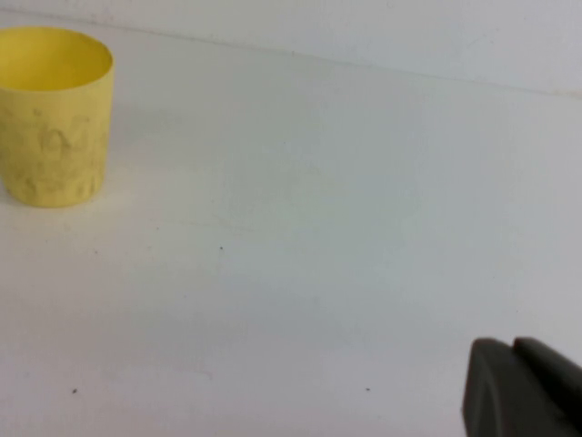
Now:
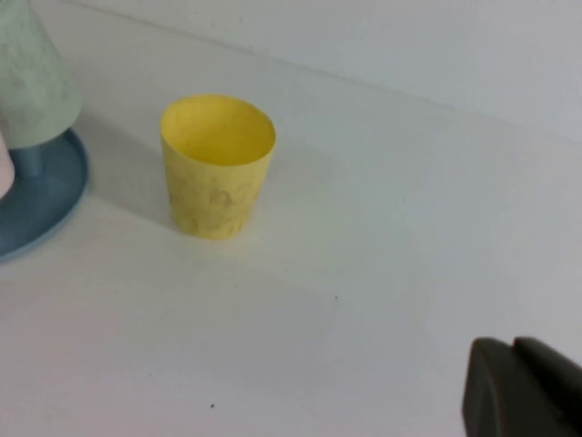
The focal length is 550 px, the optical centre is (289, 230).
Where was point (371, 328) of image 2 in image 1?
[265, 274]
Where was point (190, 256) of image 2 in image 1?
[30, 227]
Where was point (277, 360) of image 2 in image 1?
[155, 325]
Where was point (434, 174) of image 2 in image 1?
[312, 121]
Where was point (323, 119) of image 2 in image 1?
[184, 80]
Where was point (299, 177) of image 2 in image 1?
[163, 135]
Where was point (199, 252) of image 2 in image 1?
[43, 222]
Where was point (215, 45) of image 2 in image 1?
[51, 19]
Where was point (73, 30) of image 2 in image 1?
out of view
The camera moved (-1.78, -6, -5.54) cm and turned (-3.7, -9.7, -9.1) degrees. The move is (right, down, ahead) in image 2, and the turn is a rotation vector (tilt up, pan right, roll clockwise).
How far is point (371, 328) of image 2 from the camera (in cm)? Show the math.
Same point in image 1: (265, 274)
Lens distortion: small
Without the rotation = (265, 274) rotated by (3.7, 9.7, 9.1) degrees = (354, 242)
Shift in y = 242 - 328 = -86 px
Pixels from centre = 242 - 230 = 12 px
Depth = (focal length · move down - pixels from centre · move ahead) / shift = (550 · (-6) - 12 · (-5.54)) / (-86) = (-3300 - (-66.48)) / (-86) = -3233.52 / (-86) = 37.6 cm
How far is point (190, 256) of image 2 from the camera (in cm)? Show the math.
Same point in image 1: (30, 227)
Lens distortion: small
Without the rotation = (30, 227) rotated by (3.7, 9.7, 9.1) degrees = (141, 161)
Shift in y = 161 - 256 = -95 px
Pixels from centre = 161 - 230 = -69 px
Depth = (focal length · move down - pixels from centre · move ahead) / shift = (550 · (-6) - (-69) · (-5.54)) / (-95) = (-3300 - 382.26) / (-95) = -3682.26 / (-95) = 38.8 cm
